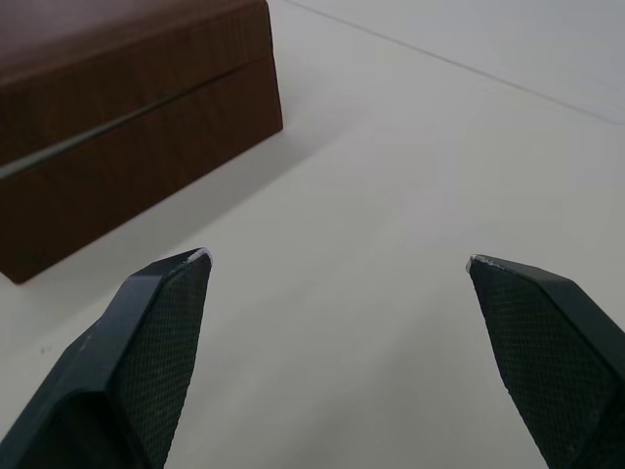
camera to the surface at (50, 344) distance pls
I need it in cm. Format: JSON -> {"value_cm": 16.6}
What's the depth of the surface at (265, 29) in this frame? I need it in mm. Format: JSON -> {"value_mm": 205}
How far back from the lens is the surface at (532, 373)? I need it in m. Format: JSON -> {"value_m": 0.074}
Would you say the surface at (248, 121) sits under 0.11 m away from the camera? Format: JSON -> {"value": false}
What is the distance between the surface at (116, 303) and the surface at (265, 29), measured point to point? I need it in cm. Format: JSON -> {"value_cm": 18.5}
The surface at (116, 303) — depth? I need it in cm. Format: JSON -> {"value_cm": 6.6}
